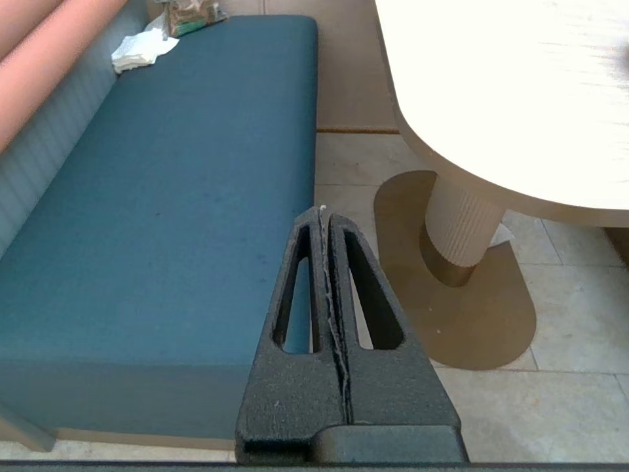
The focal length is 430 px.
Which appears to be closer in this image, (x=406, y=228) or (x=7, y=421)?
(x=7, y=421)

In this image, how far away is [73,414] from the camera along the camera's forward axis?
68.8 cm

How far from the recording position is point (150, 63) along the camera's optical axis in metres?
1.098

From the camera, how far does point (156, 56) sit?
113.4 cm

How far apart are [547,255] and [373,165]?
24.48 inches

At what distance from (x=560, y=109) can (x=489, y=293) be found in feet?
2.648

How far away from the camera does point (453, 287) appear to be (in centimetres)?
118.1

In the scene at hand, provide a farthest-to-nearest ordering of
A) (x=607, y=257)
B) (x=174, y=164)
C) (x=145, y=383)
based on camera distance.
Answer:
(x=607, y=257), (x=174, y=164), (x=145, y=383)

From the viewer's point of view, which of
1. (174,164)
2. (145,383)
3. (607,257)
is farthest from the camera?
(607,257)

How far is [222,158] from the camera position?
0.822 m

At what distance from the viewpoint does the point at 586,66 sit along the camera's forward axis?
510 mm

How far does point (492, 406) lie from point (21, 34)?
1179 mm

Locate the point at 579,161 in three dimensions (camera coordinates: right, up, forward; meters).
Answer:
(0.227, 0.064, 0.385)

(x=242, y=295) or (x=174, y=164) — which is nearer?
(x=242, y=295)

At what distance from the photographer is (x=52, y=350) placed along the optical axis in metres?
0.535

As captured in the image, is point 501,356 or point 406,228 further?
point 406,228

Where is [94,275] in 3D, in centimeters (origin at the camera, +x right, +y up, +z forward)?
(-33.3, -5.9, 62.1)

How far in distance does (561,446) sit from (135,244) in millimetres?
967

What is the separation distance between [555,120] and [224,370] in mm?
465

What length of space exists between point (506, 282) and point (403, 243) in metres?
0.290

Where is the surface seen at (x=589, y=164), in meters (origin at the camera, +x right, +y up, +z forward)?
(0.234, 0.061, 0.383)

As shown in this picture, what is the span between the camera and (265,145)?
85.4cm

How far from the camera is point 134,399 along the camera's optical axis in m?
0.626
